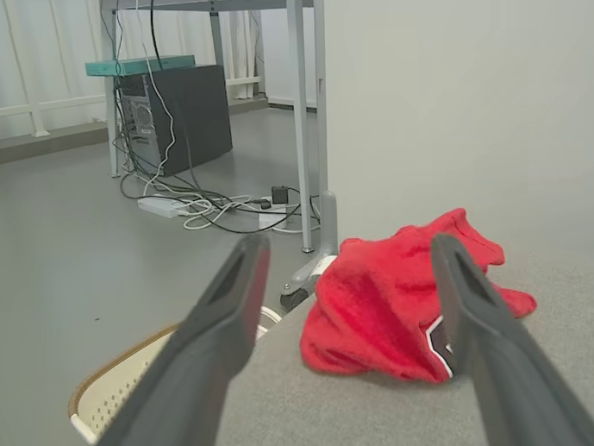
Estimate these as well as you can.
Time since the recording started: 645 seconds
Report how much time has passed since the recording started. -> 645 seconds
Is it the case that the basket at (121,375) is closer to the camera than the garment at (389,306)? -> No.
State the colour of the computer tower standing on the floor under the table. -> The computer tower is black.
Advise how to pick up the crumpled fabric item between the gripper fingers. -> Pinch a raised fold and lift gently
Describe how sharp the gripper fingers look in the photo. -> Blurry and out of focus
